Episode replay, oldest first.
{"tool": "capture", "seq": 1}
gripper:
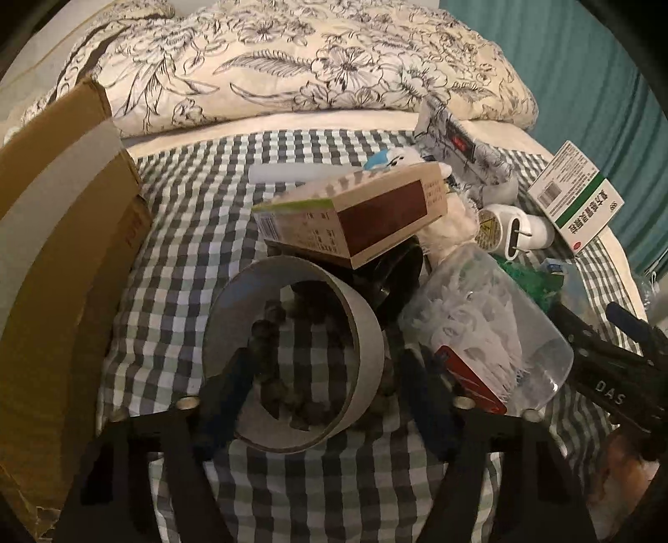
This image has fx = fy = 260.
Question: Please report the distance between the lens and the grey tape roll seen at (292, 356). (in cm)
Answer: 14.1 cm

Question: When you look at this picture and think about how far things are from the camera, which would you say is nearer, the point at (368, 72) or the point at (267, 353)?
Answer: The point at (267, 353)

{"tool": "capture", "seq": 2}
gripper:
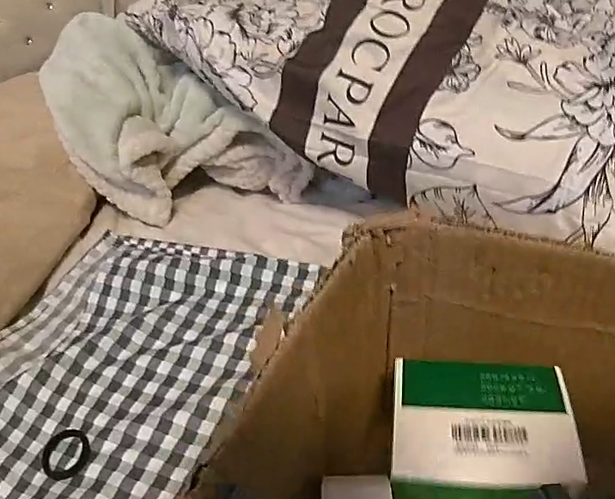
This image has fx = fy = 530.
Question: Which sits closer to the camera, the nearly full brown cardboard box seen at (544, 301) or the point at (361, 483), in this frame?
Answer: The point at (361, 483)

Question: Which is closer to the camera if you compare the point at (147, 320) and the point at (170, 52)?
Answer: The point at (147, 320)

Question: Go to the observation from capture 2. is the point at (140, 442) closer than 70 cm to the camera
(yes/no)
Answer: Yes

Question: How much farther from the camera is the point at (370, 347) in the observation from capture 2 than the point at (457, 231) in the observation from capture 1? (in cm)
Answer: 11.5 cm

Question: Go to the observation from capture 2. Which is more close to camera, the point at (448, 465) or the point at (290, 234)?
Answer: The point at (448, 465)

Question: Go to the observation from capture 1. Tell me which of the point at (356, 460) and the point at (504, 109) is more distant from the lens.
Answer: The point at (504, 109)

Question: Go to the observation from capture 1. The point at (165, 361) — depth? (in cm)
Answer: 13.4 cm

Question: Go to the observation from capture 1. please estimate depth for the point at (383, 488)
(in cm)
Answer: 10.0 cm

